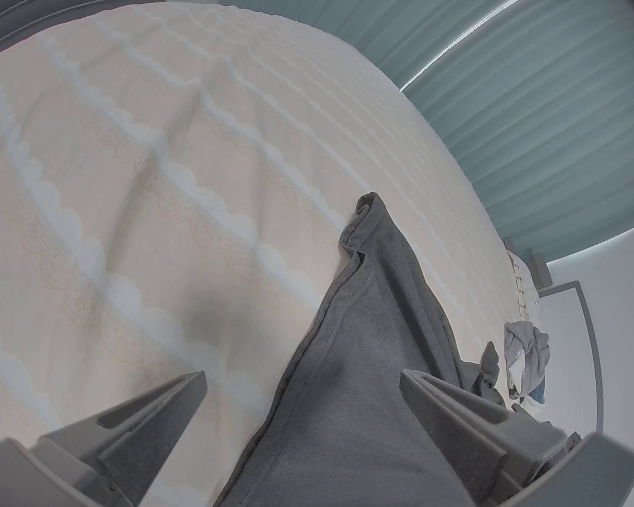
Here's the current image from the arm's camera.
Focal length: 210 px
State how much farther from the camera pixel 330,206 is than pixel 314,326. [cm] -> 6
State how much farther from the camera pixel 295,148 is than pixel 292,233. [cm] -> 4
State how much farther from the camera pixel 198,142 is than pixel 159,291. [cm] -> 4
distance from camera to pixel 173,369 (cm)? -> 8
